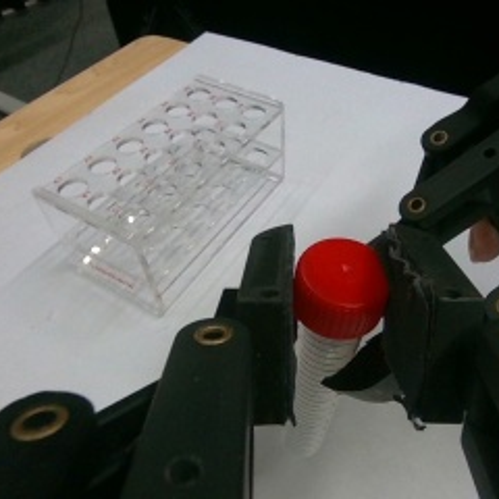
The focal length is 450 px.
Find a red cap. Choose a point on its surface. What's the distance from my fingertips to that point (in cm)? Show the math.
Where the fingertips would meet: pixel (335, 280), depth ~ 11.4 cm
Red cap: pixel (342, 285), depth ~ 9.1 cm
Ahead = object depth - fingertip depth = 9.1 - 11.4 = -2.3 cm
Right of the fingertips ~ -0.1 cm
Down from the fingertips ~ 0.0 cm
Distance = sqrt(ahead**2 + right**2 + down**2) = sqrt((-2.3)**2 + (-0.1)**2 + 0.0**2) = 2.3 cm
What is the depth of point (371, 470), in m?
0.231
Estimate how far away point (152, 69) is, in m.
0.495
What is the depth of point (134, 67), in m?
0.537
